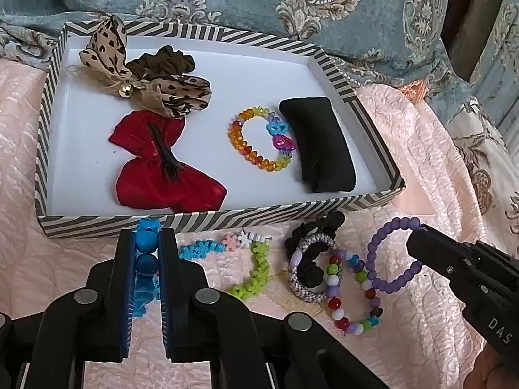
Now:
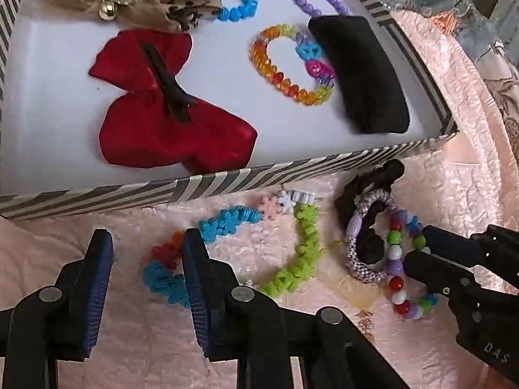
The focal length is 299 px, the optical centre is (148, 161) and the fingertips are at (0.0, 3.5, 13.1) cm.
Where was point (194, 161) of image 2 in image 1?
[179, 207]
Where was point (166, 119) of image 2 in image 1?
[162, 178]
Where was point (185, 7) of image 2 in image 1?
[182, 98]
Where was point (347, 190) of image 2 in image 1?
[294, 233]
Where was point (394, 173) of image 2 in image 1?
[334, 221]
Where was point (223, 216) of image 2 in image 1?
[198, 244]
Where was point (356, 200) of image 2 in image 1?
[300, 240]
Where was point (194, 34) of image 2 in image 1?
[187, 118]
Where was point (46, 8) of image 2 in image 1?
[78, 76]
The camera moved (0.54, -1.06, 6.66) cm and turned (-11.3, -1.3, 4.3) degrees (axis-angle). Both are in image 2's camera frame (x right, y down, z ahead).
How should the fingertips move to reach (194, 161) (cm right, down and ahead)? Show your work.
In image 1: (179, 207)
Lens distortion: small
Corrected for the turn = (179, 207) rotated by (11.3, 1.3, -4.3) degrees = (187, 145)
Shift in y = 145 - 161 = -16 px
Pixels from centre = 145 - 161 = -16 px
Depth = (focal length * move down - pixels from centre * move ahead) / shift = (299 * (-1.06) - (-16) * 6.66) / (-16) = (-316.94 - (-106.56)) / (-16) = -210.38 / (-16) = 13.1 cm
Right of the camera = (x - centre x) * depth / focal length = (194 - 148) * 13.1 / 299 = 2.0 cm
Down from the camera = (y - centre y) * depth / focal length = (161 - 161) * 13.1 / 299 = 0.0 cm
Offset = (right, down, depth) - fingertips = (2.0, 0.0, 13.1) - (0.0, 3.5, 13.1) = (2.0, -3.5, 0.0) cm
Between the fingers? no
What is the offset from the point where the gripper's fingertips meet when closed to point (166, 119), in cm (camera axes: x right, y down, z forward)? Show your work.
In image 1: (162, 178)
Lens distortion: small
Corrected for the turn = (162, 178) rotated by (11.3, 1.3, -4.3) degrees = (168, 117)
Shift in x = 168 - 166 = 2 px, too small to triangulate
Depth ~ 14.1 cm
Right of the camera = (x - centre x) * depth / focal length = (166 - 148) * 14.1 / 299 = 0.8 cm
Down from the camera = (y - centre y) * depth / focal length = (119 - 161) * 14.1 / 299 = -2.0 cm
Offset = (right, down, depth) - fingertips = (0.8, -2.0, 14.1) - (0.0, 3.5, 13.1) = (0.8, -5.5, 1.0) cm
Between the fingers? no
